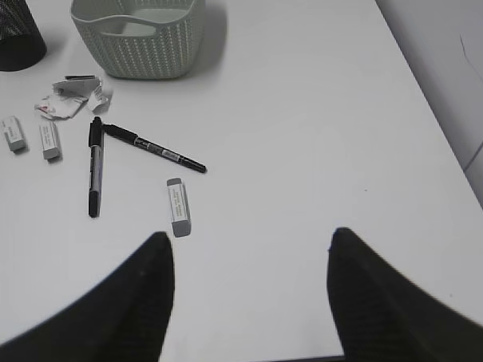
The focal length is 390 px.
Which border of the frame, left or right, lies nearest the eraser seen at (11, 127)?
a. left
b. right
a.

Is it false that the eraser sits left of the photo's centre?
a. no
b. yes
a.

